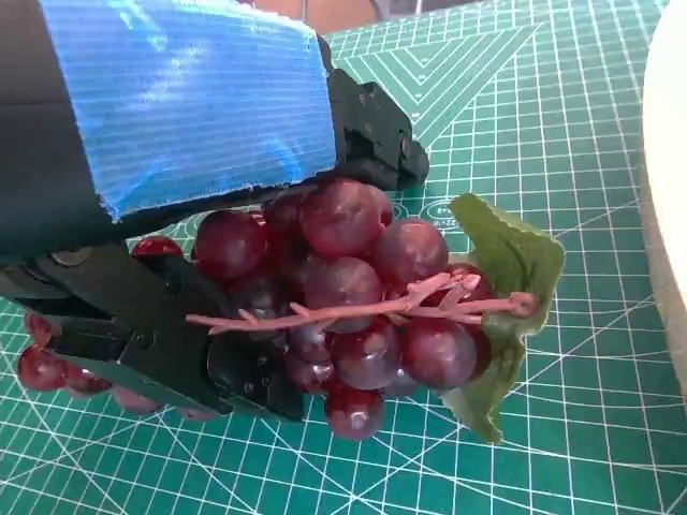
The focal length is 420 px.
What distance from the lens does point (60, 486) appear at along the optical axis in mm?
161

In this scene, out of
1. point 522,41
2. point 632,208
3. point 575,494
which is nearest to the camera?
point 575,494

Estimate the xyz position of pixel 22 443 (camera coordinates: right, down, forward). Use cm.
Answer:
(-13.7, 7.9, 17.9)

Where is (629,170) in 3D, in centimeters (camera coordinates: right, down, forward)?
(11.3, -3.5, 16.3)

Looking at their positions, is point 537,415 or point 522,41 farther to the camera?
point 522,41

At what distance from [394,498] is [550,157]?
14.6 centimetres

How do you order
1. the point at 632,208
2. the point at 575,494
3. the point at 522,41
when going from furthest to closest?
the point at 522,41
the point at 632,208
the point at 575,494

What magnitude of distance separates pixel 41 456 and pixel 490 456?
0.578 ft

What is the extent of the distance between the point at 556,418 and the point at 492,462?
0.023 metres

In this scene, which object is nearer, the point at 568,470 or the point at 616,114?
the point at 568,470

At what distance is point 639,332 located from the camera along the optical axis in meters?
0.128

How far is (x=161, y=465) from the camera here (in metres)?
0.154

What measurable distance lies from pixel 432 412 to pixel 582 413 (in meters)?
0.043

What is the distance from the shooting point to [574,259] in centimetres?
14.8

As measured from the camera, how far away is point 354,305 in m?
0.090

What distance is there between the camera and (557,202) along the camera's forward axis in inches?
6.44

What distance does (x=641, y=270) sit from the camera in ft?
0.456

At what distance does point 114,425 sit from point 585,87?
0.850 feet

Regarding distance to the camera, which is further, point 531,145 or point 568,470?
point 531,145

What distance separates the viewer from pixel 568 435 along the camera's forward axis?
0.118m

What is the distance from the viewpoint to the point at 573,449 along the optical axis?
0.116 metres

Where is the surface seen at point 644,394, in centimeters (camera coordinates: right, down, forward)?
(8.6, 3.8, 11.9)
